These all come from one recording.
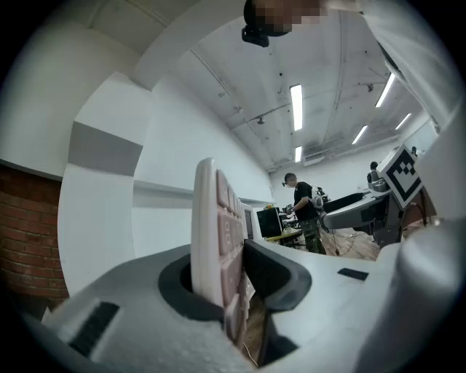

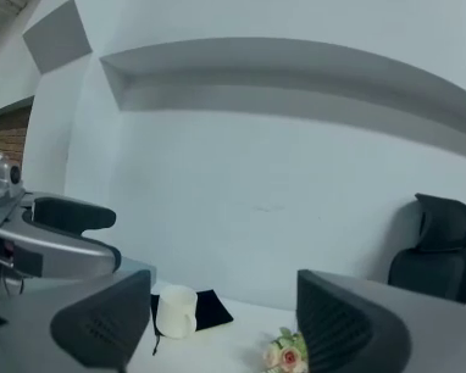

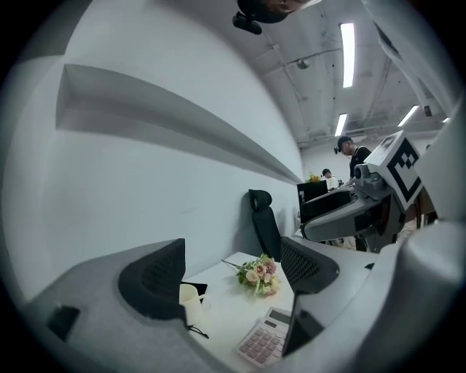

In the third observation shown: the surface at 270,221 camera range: 0.91 metres.
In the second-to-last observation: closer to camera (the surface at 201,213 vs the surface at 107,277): The surface at 107,277.
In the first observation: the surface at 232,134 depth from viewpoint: 2.42 metres.
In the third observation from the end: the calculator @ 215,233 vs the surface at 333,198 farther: The surface at 333,198.
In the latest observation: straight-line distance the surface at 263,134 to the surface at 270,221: 0.78 metres.
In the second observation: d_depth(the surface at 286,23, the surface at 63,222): 0.21 metres.
